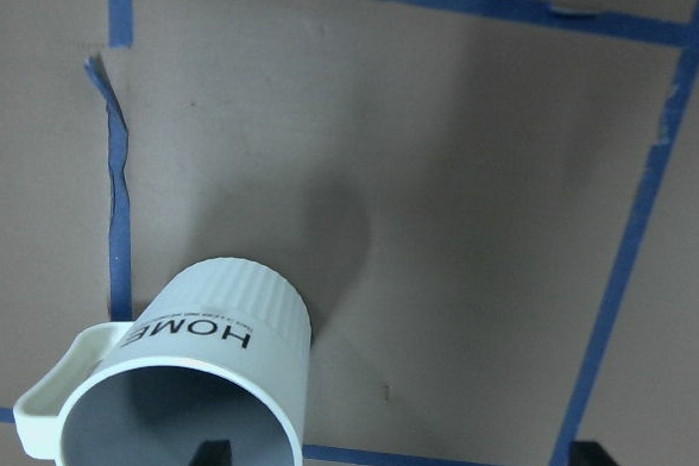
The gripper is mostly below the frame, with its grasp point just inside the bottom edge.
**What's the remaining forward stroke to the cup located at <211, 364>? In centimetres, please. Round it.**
2 cm

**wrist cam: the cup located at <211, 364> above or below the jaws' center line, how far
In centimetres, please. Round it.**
2 cm up

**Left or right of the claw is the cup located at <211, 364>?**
left

